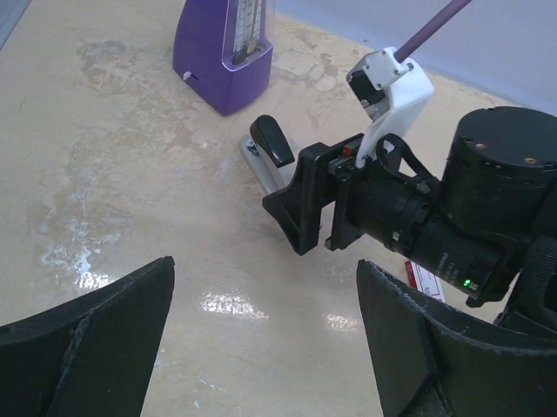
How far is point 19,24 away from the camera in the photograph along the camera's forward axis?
1.298 feet

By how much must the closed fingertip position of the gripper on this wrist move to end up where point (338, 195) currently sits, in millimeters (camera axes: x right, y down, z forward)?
(50, -36, 114)

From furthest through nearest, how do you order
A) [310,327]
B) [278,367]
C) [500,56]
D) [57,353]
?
[500,56] > [310,327] > [278,367] > [57,353]

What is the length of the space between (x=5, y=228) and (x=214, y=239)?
196 millimetres

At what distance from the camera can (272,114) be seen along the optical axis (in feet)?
1.526

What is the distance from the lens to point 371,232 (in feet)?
0.872

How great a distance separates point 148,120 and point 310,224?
24.9cm

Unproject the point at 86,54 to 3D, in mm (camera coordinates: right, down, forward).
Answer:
(-241, -192, 409)

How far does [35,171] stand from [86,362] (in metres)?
0.342

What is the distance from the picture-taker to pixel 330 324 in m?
0.383

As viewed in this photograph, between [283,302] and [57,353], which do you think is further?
[283,302]

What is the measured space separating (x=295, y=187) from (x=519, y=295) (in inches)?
6.85

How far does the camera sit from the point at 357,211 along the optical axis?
26.5 cm

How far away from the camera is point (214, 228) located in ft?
1.249

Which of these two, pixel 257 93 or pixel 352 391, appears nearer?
pixel 352 391

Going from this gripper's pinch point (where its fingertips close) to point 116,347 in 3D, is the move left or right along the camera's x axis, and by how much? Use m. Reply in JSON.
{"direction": "left", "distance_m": 0.039}

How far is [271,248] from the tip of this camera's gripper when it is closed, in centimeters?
24.6

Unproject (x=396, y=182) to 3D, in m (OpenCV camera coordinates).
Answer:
(0.084, -0.022, 0.253)

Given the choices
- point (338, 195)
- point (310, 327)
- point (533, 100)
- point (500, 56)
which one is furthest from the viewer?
point (533, 100)

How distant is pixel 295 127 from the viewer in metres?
0.469

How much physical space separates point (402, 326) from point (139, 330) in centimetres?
8.2

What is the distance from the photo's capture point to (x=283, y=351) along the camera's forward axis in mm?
356

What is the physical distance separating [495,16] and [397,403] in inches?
26.23

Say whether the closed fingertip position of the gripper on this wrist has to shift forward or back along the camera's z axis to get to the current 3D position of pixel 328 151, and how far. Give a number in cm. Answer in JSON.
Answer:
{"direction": "forward", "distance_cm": 10.1}

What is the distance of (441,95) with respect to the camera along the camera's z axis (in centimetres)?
60.1

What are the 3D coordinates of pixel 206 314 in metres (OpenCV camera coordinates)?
(-0.079, 0.105, 0.346)

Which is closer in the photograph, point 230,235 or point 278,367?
point 278,367
